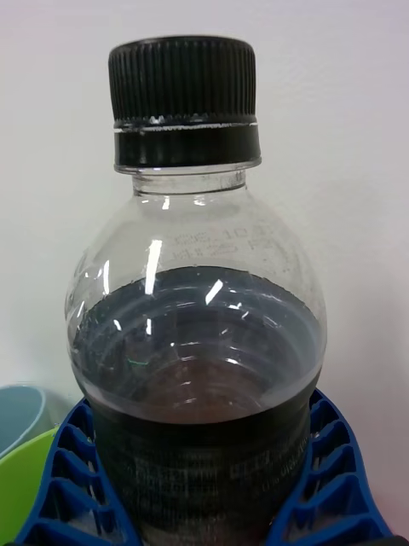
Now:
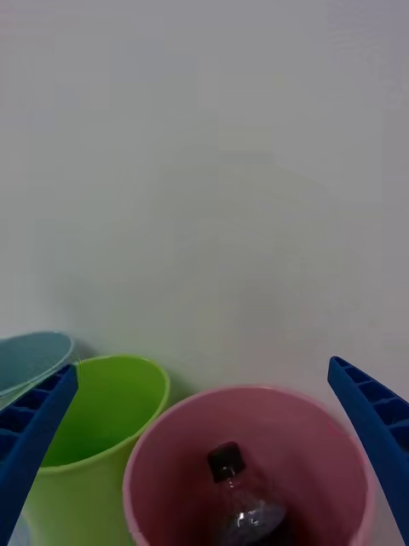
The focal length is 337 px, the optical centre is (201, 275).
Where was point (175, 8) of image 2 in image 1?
out of view
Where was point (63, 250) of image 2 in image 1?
[19, 295]
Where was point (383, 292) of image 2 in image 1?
out of view
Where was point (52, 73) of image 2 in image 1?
out of view
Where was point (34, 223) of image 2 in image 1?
out of view
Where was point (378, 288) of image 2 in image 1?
out of view
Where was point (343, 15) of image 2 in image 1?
out of view
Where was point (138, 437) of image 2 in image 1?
out of view
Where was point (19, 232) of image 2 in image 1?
out of view
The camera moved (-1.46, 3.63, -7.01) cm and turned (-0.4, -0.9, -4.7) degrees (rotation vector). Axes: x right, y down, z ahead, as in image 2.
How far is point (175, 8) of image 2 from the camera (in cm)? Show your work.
Same point in image 1: out of view, so can't triangulate
Depth ≈ 27.0 cm
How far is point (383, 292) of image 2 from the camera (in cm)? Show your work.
Same point in image 1: out of view, so can't triangulate
Depth ≈ 23.7 cm
